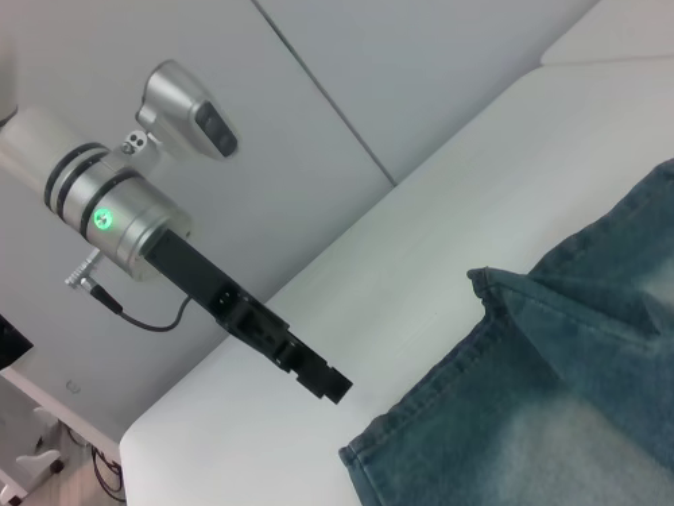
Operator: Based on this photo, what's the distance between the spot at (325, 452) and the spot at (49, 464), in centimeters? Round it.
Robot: I get 245 centimeters.
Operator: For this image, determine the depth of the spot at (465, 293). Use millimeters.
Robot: Looks like 602 millimeters.
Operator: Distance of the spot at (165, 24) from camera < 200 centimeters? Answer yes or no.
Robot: Yes.
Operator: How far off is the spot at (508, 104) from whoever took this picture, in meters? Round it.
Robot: It's roughly 0.86 meters from the lens.
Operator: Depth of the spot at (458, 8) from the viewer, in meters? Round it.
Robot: Roughly 0.88 meters from the viewpoint.
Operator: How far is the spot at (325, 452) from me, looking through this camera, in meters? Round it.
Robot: I'd estimate 0.56 meters.
